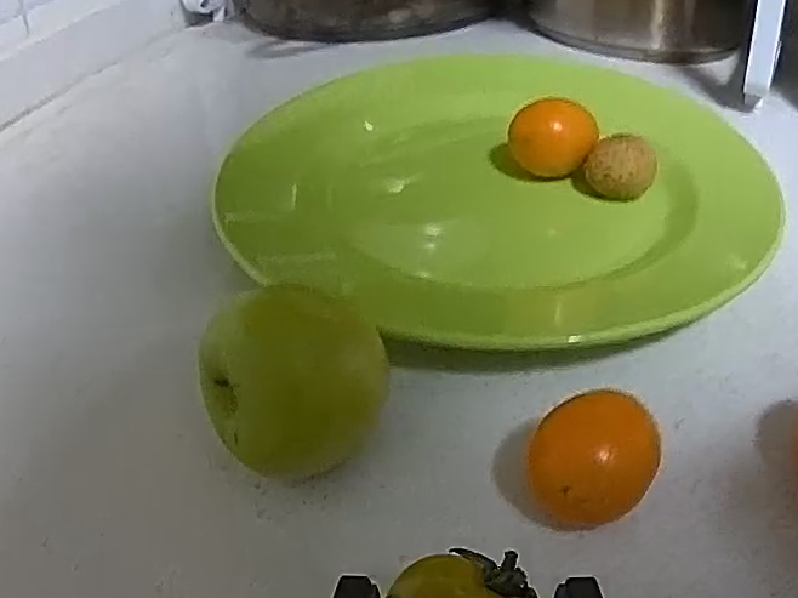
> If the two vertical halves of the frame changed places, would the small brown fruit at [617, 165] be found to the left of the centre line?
Yes.
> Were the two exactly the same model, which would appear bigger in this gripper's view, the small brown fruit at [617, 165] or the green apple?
The green apple.
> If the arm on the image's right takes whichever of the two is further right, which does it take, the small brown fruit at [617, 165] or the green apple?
The small brown fruit.
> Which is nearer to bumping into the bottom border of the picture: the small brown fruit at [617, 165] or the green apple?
The green apple.
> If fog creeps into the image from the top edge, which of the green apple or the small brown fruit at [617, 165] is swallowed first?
The small brown fruit.
